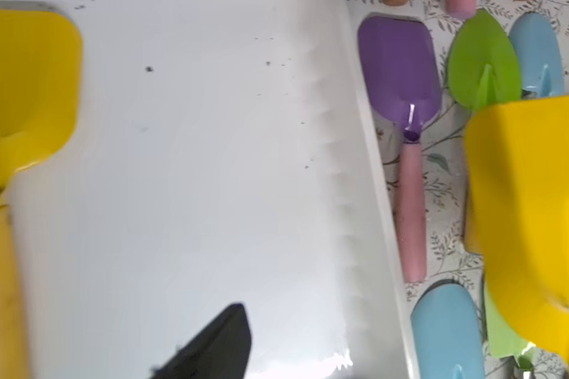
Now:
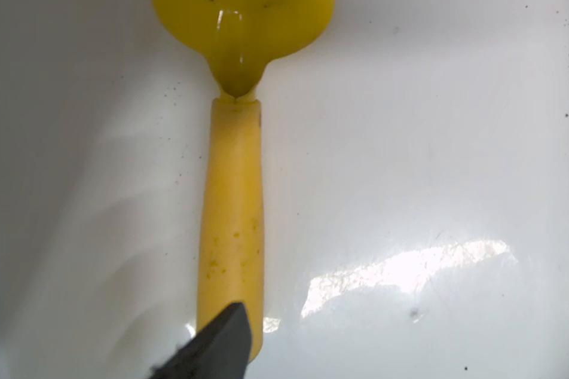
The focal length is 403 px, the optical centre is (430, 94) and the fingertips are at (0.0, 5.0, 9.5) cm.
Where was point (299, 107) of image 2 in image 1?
[56, 201]
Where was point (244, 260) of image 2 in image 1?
[0, 332]
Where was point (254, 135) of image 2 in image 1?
[4, 232]
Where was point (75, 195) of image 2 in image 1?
out of view
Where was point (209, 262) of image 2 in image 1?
out of view
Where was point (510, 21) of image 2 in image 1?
[247, 106]
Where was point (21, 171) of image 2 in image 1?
out of view
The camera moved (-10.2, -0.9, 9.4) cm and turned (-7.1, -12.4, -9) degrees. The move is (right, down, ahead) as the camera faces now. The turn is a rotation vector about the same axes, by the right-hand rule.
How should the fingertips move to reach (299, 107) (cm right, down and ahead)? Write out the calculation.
Match in image 1: (56, 201)
Lens distortion: small
With the camera's turn undone = (56, 201) rotated by (7.1, 12.4, 9) degrees = (191, 94)
Parallax in x = 191 - 299 = -108 px
Pixels from centre = 191 - 430 = -239 px
Depth = (focal length * move right - pixels from centre * move ahead) / parallax = (403 * (-10.2) - (-239) * 9.4) / (-108) = (-4110.6 - (-2246.6)) / (-108) = -1864 / (-108) = 17.3 cm
Right of the camera = (x - centre x) * depth / focal length = (299 - 430) * 17.3 / 403 = -5.6 cm
Down from the camera = (y - centre y) * depth / focal length = (107 - 94) * 17.3 / 403 = 0.6 cm
Offset = (right, down, depth) - fingertips = (-5.6, 0.6, 17.3) - (0.0, 5.0, 9.5) = (-5.6, -4.4, 7.8) cm
If I closed now, would that point be between the fingertips? no
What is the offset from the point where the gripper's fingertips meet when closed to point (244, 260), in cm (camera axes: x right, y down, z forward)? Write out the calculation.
Match in image 1: (0, 332)
Lens distortion: small
With the camera's turn undone = (0, 332) rotated by (7.1, 12.4, 9) degrees = (147, 187)
Parallax in x = 147 - 244 = -97 px
Pixels from centre = 147 - 430 = -283 px
Depth = (focal length * move right - pixels from centre * move ahead) / parallax = (403 * (-10.2) - (-283) * 9.4) / (-97) = (-4110.6 - (-2660.2)) / (-97) = -1450.4 / (-97) = 15.0 cm
Right of the camera ≈ -6.9 cm
Down from the camera ≈ 5.8 cm
Offset = (right, down, depth) - fingertips = (-6.9, 5.8, 15.0) - (0.0, 5.0, 9.5) = (-6.9, 0.8, 5.5) cm
If I closed now, would that point be between the fingertips? no
